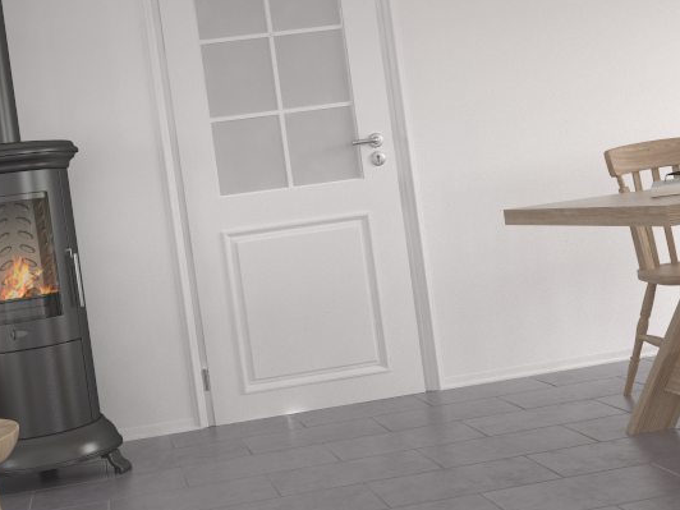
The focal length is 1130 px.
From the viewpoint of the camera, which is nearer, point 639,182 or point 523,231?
point 639,182

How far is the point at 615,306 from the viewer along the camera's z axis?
4900 millimetres

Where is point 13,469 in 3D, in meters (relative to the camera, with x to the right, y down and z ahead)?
(-1.09, 0.72, 3.74)

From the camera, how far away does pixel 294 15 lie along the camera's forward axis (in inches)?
181

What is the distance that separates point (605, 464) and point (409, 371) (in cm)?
148

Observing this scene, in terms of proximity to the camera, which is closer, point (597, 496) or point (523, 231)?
point (597, 496)

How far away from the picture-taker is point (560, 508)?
2.96 m

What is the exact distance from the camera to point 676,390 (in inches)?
138

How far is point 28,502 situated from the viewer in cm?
364

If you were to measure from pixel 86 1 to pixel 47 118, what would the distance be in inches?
19.1

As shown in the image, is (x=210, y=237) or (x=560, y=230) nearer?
(x=210, y=237)

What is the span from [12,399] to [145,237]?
935 millimetres

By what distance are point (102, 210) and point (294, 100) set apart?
895 mm

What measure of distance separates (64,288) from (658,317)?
254 centimetres

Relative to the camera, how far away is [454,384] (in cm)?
475

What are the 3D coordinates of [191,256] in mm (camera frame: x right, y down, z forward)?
(-598, 5, 4523)

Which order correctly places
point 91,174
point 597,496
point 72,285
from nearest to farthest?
point 597,496, point 72,285, point 91,174

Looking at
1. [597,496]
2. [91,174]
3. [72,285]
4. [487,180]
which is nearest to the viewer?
[597,496]

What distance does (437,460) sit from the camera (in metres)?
3.58

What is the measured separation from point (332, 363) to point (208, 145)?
1020 mm

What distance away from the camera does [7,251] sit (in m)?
3.77

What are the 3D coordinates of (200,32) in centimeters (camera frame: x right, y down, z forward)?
(-56, -89, 451)

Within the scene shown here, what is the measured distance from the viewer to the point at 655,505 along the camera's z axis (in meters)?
2.90
